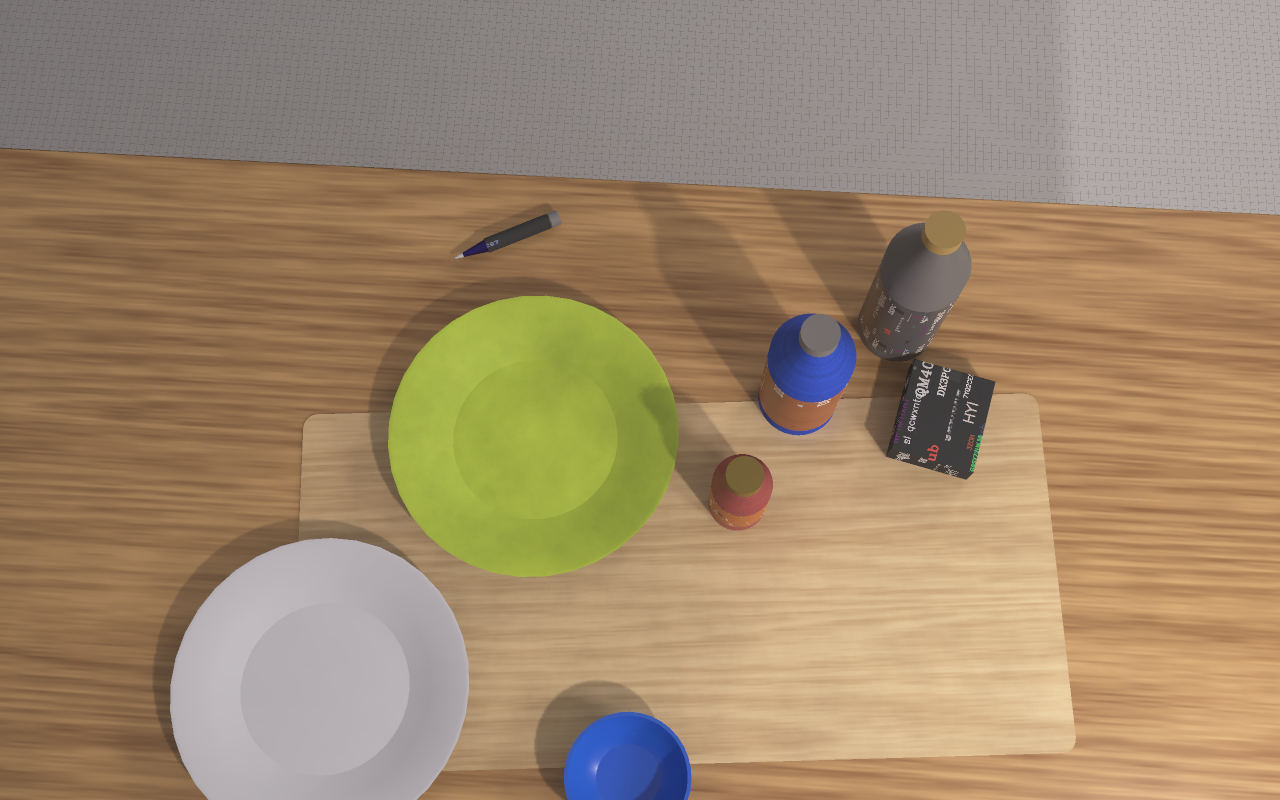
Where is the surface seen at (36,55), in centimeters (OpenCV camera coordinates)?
(-99.9, -57.0, 226.2)

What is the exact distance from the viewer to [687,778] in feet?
3.494

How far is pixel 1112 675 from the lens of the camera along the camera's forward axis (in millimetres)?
1117

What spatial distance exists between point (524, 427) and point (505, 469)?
4.0cm

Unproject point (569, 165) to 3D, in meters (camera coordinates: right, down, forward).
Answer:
(-0.113, -0.377, 2.198)

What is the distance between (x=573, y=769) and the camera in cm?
107.6

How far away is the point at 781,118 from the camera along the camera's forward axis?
221.7 cm

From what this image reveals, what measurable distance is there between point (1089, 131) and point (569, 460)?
139.1 centimetres

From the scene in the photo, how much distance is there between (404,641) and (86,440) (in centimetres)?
33.3

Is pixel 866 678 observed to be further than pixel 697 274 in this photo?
No

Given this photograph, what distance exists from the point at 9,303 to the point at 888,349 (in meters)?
0.776

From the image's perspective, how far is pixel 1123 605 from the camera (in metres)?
1.132

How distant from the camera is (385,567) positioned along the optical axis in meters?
1.127

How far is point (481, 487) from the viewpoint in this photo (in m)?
1.160

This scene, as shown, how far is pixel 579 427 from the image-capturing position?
1173 millimetres

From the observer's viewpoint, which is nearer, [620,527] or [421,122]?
[620,527]
